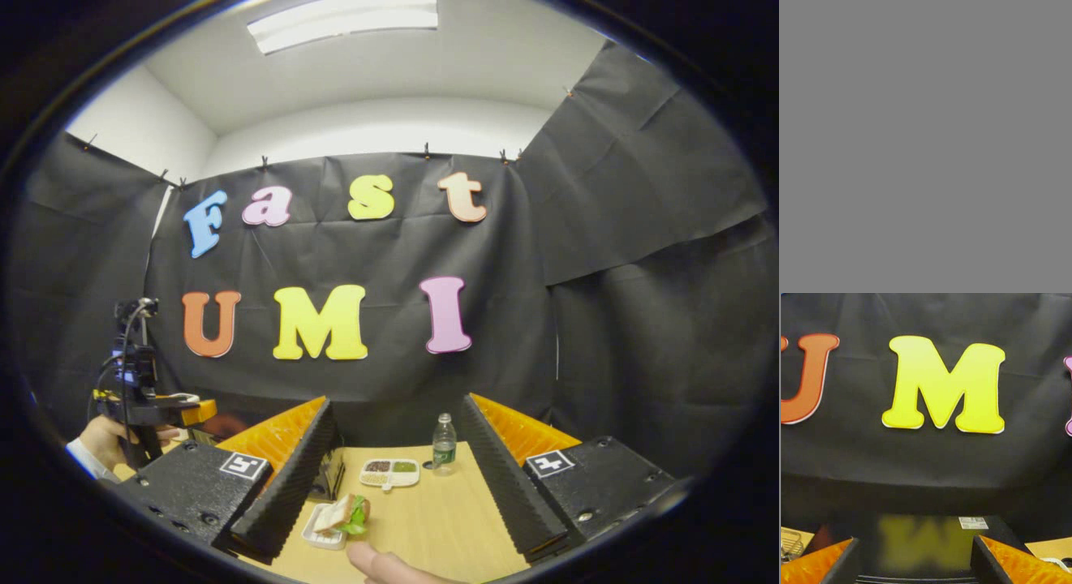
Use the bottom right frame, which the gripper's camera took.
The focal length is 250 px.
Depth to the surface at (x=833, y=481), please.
roughly 60.5 centimeters
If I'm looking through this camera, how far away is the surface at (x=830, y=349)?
roughly 59.9 centimeters
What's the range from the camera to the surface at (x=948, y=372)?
roughly 63.9 centimeters
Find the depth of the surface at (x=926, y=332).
roughly 64.0 centimeters
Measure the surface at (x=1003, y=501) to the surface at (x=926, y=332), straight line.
roughly 58.1 centimeters
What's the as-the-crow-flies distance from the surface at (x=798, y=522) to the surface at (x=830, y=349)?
roughly 56.8 centimeters
